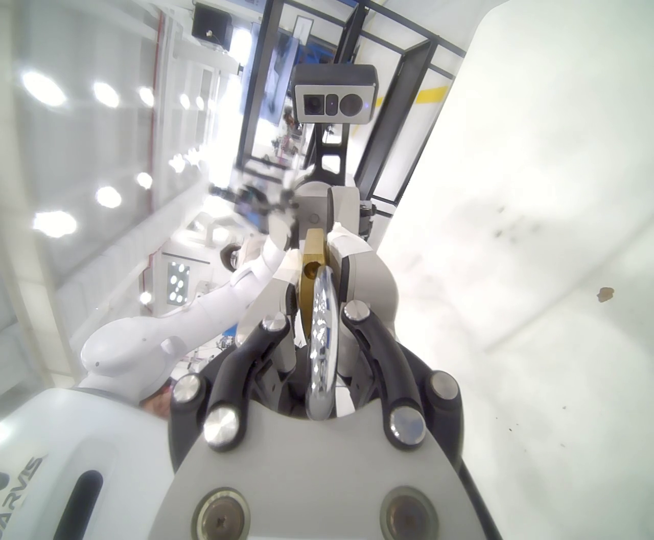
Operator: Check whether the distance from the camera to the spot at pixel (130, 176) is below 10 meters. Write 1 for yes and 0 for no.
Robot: 1
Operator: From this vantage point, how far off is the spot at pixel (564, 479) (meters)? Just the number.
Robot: 0.187
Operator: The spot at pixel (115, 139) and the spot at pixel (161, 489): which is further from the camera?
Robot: spot at pixel (115, 139)
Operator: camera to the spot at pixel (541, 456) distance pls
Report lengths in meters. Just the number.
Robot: 0.210
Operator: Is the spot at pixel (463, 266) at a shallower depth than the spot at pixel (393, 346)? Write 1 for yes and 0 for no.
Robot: 0
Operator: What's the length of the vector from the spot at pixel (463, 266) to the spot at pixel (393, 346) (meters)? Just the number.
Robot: 0.334
